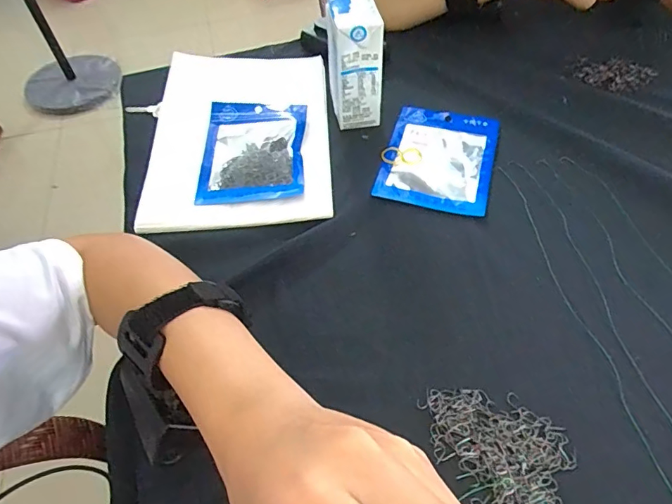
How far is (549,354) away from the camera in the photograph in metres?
0.319

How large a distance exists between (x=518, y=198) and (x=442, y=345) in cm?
15.6

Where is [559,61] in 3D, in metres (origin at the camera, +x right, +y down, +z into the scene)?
(0.245, -0.208, 0.513)

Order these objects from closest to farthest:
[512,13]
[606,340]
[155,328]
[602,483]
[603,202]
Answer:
1. [155,328]
2. [602,483]
3. [606,340]
4. [603,202]
5. [512,13]

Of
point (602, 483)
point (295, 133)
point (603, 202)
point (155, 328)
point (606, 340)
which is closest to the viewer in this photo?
point (155, 328)

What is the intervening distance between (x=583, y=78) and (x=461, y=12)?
0.154 meters

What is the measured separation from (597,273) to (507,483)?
173 millimetres

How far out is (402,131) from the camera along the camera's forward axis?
0.468m

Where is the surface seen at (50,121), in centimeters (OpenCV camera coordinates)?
(-112.4, -51.4, 184.2)

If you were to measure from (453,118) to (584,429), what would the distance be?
0.307 m

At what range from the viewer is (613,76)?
499 millimetres

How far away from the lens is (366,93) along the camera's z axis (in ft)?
1.456

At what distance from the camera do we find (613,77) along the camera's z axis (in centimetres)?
49.9

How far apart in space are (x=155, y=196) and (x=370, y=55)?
0.305m

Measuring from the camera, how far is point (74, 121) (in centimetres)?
184.2

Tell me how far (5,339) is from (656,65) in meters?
0.640

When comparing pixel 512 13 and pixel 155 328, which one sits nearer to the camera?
pixel 155 328

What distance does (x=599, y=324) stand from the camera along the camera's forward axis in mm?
329

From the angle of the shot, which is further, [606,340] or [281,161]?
[281,161]

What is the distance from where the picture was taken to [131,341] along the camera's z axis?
0.254 metres

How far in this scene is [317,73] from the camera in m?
0.575

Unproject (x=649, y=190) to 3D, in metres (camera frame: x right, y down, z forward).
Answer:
(0.268, -0.053, 0.400)
